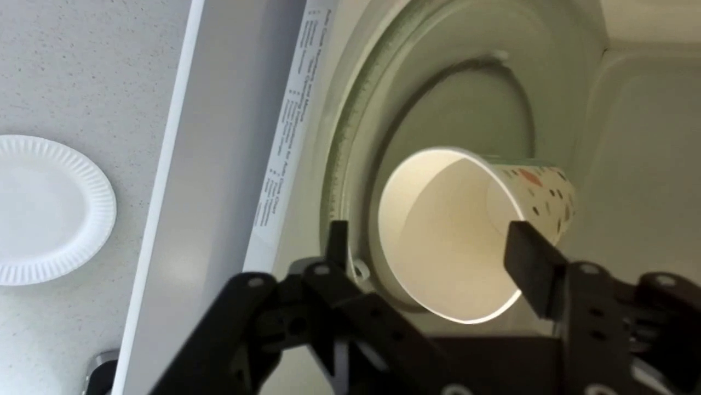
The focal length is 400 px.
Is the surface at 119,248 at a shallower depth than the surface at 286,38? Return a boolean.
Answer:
false
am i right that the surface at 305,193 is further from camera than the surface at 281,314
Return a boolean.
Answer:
true
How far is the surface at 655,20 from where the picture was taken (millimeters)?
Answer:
301 mm
